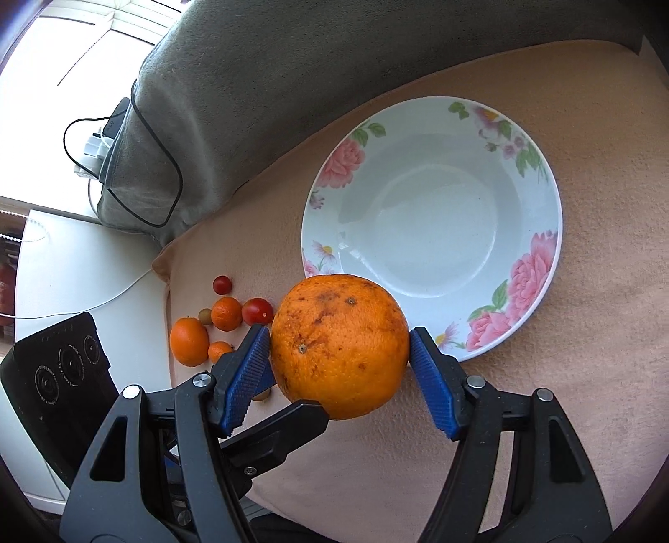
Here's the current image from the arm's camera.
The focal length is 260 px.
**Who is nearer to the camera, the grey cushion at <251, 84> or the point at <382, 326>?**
The point at <382, 326>.

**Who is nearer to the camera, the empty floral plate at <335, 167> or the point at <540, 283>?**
The point at <540, 283>.

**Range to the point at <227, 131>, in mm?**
190 millimetres.

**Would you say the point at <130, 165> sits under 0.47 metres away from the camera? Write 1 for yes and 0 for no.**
1

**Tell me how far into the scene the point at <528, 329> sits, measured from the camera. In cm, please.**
11.6 centimetres.

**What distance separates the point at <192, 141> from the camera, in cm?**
20.8 centimetres.

